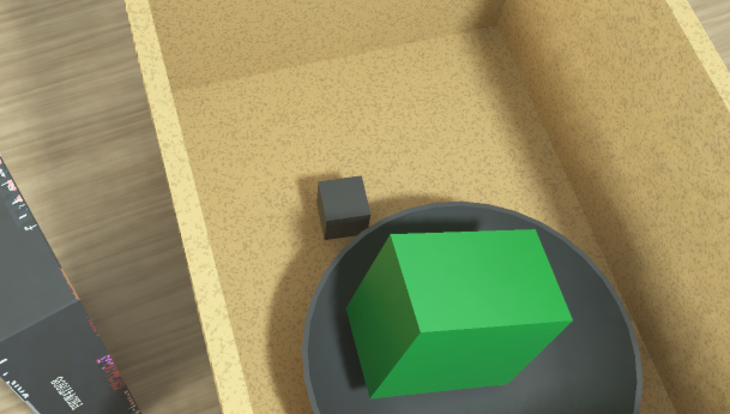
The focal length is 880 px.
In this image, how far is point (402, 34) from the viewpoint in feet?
1.985

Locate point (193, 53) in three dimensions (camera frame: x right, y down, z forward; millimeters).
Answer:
(-108, -97, 554)

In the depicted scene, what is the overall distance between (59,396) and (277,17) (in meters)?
0.270

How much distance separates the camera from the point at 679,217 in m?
0.463

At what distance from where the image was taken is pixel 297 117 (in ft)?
1.907

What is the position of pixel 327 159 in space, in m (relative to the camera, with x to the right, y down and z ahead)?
(-0.024, -0.031, 0.569)

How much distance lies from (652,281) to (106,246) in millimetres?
321

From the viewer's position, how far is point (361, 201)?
526mm

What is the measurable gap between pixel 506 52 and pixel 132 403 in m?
0.346

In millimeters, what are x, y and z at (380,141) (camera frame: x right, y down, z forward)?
(10, -43, 578)

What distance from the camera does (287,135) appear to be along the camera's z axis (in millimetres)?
574

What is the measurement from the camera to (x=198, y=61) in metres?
0.563

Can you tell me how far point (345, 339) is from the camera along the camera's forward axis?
0.498 m

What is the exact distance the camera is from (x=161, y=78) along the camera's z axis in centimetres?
38.6

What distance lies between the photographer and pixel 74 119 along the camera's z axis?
1.867 feet

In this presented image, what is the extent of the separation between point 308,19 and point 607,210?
0.219 metres
